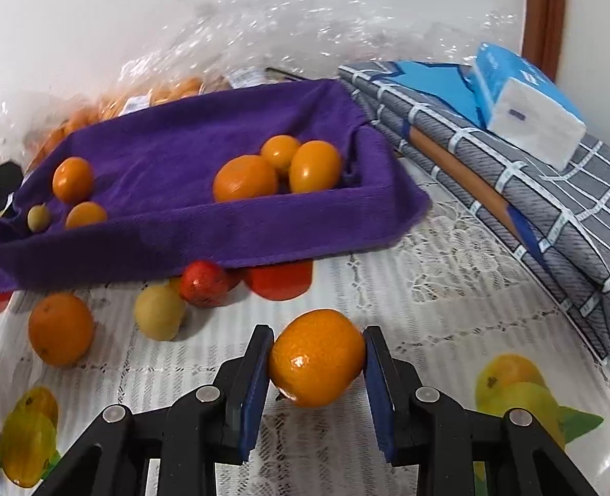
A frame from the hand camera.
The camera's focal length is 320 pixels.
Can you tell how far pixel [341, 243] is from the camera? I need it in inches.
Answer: Measured from the camera, pixel [341, 243] is 6.4in away.
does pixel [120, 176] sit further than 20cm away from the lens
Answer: yes
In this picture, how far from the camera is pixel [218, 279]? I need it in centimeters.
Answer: Pixel [218, 279] appears at a camera distance of 14.8cm.
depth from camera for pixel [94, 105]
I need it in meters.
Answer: The distance between the lens and pixel [94, 105] is 0.380m.
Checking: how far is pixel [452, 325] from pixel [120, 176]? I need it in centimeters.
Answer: Straight-line distance, pixel [452, 325] to pixel [120, 176]: 29.0cm.
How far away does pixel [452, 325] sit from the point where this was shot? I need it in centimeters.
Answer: Pixel [452, 325] is at a depth of 13.5cm.
